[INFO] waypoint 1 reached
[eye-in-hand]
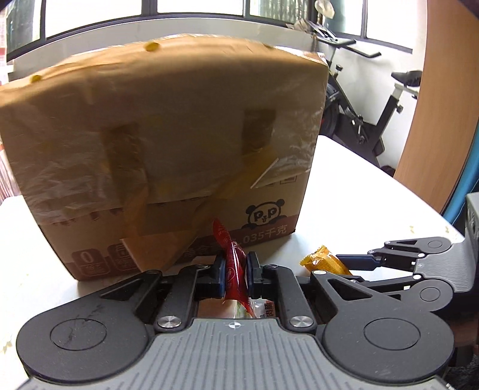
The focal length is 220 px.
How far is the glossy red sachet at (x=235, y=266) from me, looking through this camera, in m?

Estimated at 0.124 m.

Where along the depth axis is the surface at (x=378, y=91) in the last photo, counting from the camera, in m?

It's roughly 1.238 m from the lens.

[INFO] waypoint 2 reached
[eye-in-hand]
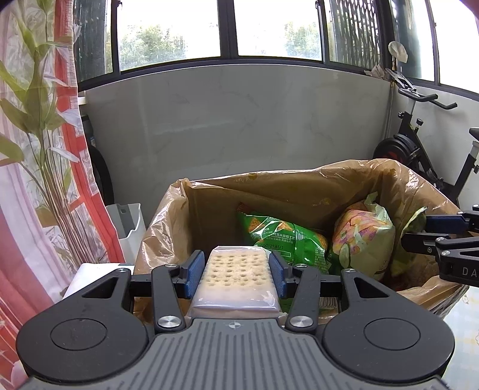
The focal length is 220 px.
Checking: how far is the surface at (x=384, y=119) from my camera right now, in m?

It's about 1.523 m away.

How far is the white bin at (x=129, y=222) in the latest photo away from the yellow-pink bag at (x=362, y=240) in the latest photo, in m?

Estimated: 1.080 m.

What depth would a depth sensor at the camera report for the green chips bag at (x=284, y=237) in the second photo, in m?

About 0.214 m from the camera.

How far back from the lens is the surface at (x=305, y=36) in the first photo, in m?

It's about 1.471 m away.

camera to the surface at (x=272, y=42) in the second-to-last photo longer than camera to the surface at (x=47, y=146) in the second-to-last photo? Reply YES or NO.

YES

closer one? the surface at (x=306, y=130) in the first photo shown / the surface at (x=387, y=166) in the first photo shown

It's the surface at (x=306, y=130) in the first photo shown.

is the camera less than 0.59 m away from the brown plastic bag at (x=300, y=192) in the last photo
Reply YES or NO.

YES

